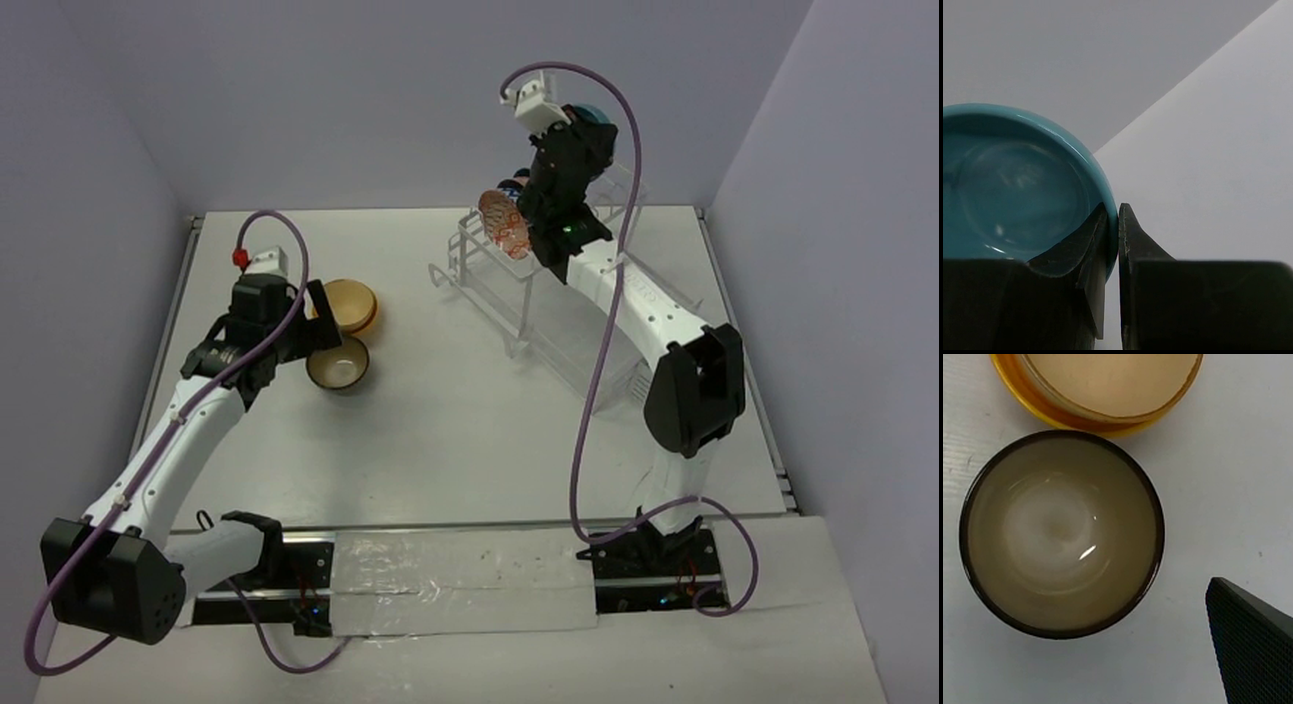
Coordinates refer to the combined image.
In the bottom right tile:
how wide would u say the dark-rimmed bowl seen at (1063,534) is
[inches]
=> Approximately 4.4 in
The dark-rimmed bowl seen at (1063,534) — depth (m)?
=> Approximately 0.308 m
